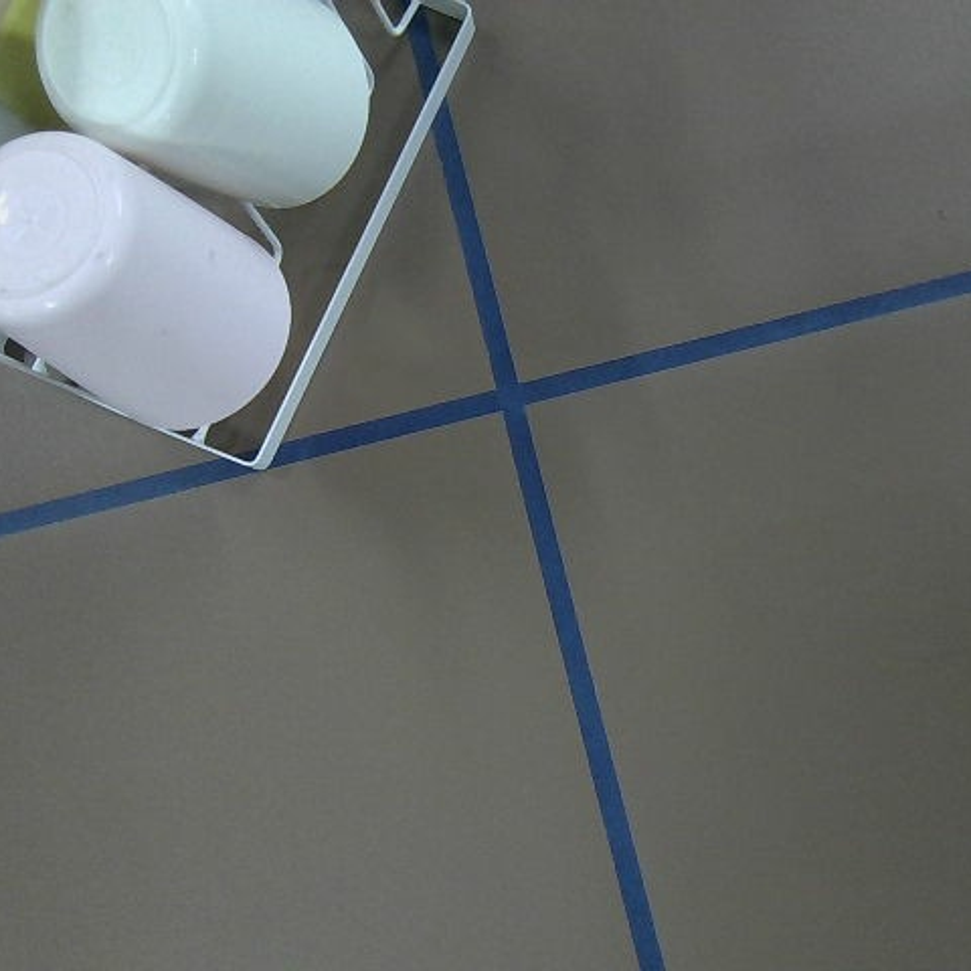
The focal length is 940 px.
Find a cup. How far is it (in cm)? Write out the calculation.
Position in the image: (239, 96)
Edges: (53, 103), (367, 103)
Span in the image = 367 - 53 = 314 px
Real span ≈ 10.0 cm
Depth = focal length × real span / span in the image = 940 × 10.0 / 314 = 29.9 cm
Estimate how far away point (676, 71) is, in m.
0.428
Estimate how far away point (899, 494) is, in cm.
40.5
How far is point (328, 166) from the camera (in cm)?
33.2
